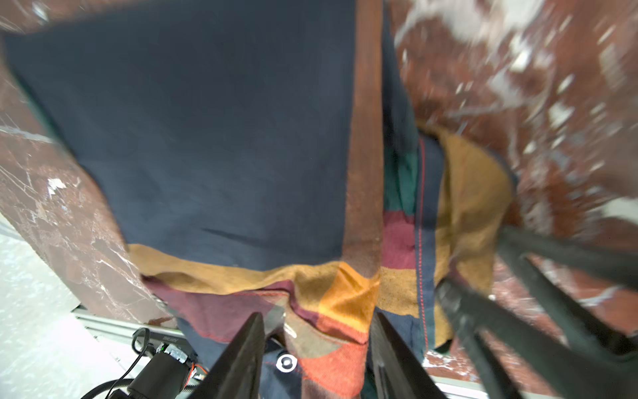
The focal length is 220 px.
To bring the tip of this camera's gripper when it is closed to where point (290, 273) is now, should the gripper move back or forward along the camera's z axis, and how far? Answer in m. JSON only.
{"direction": "forward", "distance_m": 0.020}

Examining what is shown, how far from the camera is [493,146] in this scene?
0.367 ft

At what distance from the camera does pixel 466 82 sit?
0.343 feet

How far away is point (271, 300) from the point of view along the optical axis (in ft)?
0.419

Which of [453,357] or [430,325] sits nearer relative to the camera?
[430,325]

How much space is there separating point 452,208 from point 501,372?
2.40 inches

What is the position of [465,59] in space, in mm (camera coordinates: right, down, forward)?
(67, -59, 101)

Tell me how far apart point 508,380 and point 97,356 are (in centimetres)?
76.7

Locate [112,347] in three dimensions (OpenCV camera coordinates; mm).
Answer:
(-460, 311, 499)

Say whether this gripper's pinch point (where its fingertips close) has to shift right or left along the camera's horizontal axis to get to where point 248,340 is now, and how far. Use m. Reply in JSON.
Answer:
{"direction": "left", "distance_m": 0.023}

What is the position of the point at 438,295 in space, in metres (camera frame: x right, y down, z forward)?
(0.055, 0.041, 0.101)

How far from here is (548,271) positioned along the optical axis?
0.130 metres

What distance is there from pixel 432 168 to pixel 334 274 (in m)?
0.061

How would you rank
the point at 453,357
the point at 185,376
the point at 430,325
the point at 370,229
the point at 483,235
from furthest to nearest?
the point at 185,376
the point at 453,357
the point at 430,325
the point at 483,235
the point at 370,229

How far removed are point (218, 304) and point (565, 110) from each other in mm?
195

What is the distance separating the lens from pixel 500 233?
0.115 m

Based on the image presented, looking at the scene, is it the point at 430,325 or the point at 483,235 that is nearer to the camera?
the point at 483,235

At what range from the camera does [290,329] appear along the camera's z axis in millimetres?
123

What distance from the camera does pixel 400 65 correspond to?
10.9 cm

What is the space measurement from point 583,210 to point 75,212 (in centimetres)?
46.8

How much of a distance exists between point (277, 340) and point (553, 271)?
0.165 metres

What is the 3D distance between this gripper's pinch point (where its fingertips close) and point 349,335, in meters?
0.022

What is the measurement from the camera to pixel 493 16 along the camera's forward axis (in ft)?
0.303

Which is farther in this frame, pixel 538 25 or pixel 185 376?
pixel 185 376

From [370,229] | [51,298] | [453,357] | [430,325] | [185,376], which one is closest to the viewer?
[370,229]

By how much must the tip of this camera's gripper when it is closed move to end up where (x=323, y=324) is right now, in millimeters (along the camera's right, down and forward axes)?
(4, 6, 15)

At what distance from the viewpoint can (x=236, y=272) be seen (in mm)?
109
